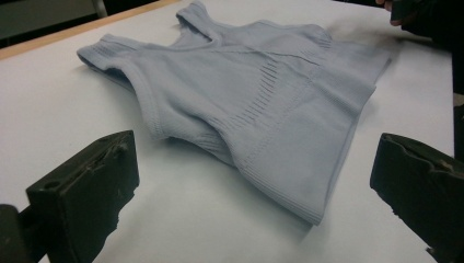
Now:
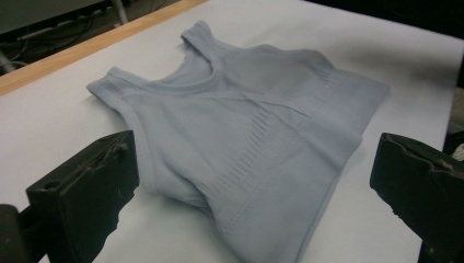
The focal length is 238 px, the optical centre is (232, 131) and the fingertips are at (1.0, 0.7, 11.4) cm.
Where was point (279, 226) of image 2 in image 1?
[303, 164]
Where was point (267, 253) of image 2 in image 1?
[295, 187]
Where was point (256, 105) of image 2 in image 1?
[264, 57]
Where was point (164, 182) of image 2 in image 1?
[171, 120]
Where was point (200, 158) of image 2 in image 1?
[209, 100]
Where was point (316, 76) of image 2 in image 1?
[317, 44]
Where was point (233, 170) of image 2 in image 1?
[246, 112]
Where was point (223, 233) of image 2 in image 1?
[243, 167]
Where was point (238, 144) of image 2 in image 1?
[248, 89]
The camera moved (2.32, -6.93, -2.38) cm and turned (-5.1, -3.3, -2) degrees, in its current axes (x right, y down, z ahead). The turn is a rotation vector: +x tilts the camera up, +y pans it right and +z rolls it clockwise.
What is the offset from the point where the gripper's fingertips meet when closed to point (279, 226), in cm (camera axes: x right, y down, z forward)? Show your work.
Same point in image 1: (303, 164)
Lens distortion: small
Corrected for the turn = (303, 164) rotated by (5.1, 3.3, 2) degrees = (317, 146)
Disparity in y = 146 - 226 = -80 px
Pixels from centre = 146 - 131 = 15 px
Depth = (focal length * move down - pixels from centre * move ahead) / disparity = (238 * (-6.93) - 15 * (-2.38)) / (-80) = (-1649.34 - (-35.7)) / (-80) = -1613.64 / (-80) = 20.2 cm
Right of the camera = (x - centre x) * depth / focal length = (279 - 232) * 20.2 / 238 = 4.0 cm
Down from the camera = (y - centre y) * depth / focal length = (226 - 131) * 20.2 / 238 = 8.1 cm
Offset = (right, down, depth) - fingertips = (4.0, 8.1, 20.2) - (1.0, 0.7, 11.4) = (3.0, 7.4, 8.8) cm
Between the fingers? no
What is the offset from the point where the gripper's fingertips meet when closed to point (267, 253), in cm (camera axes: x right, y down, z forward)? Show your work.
Same point in image 1: (295, 187)
Lens distortion: small
Corrected for the turn = (295, 187) rotated by (5.1, 3.3, 2) degrees = (307, 168)
Disparity in y = 168 - 253 = -85 px
Pixels from centre = 168 - 131 = 37 px
Depth = (focal length * move down - pixels from centre * move ahead) / disparity = (238 * (-6.93) - 37 * (-2.38)) / (-85) = (-1649.34 - (-88.06)) / (-85) = -1561.28 / (-85) = 18.4 cm
Right of the camera = (x - centre x) * depth / focal length = (267 - 232) * 18.4 / 238 = 2.7 cm
Down from the camera = (y - centre y) * depth / focal length = (253 - 131) * 18.4 / 238 = 9.4 cm
Offset = (right, down, depth) - fingertips = (2.7, 9.4, 18.4) - (1.0, 0.7, 11.4) = (1.7, 8.7, 7.0) cm
Between the fingers? no
